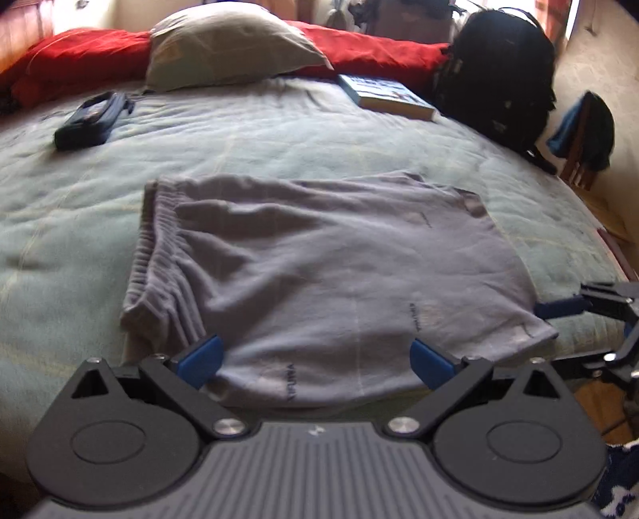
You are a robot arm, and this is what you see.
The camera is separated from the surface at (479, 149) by 51.0 cm.
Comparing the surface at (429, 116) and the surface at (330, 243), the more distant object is the surface at (429, 116).
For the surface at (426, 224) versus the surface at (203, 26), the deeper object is the surface at (203, 26).
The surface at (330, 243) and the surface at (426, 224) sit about 11.1 cm from each other.
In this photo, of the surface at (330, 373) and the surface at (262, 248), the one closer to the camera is the surface at (330, 373).
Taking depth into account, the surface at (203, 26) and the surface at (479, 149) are 69.6 cm apart.
